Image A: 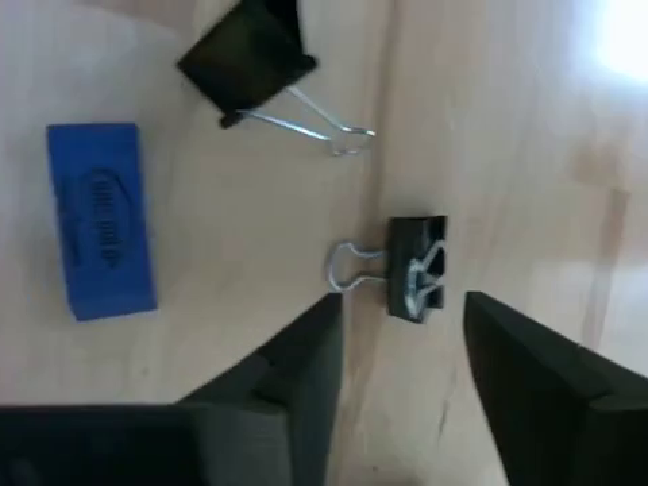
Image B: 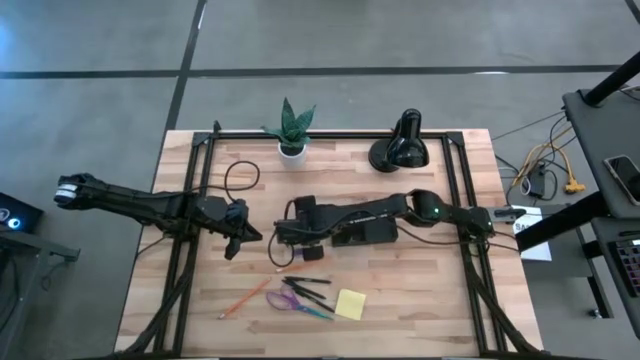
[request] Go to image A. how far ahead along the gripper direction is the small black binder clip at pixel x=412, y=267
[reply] Around 3.4 centimeters forward.
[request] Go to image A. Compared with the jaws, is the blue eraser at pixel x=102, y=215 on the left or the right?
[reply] Should be left.
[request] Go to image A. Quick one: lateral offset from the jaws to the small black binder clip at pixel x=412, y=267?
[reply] It's 0.3 centimeters to the right.
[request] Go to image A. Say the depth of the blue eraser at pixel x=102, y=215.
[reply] 11.1 centimeters from the camera.
